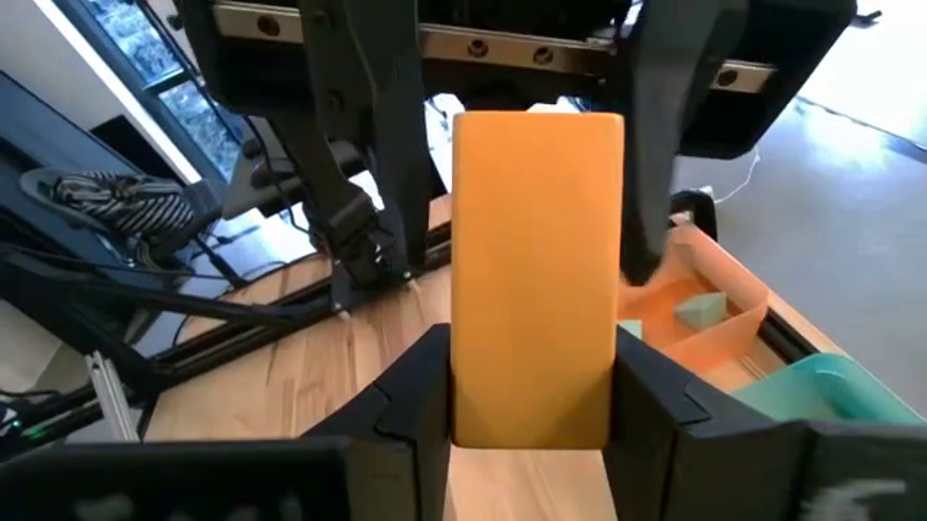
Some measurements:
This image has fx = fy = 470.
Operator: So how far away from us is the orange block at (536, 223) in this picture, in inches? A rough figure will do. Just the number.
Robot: 3
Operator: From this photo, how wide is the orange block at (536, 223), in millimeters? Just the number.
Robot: 30
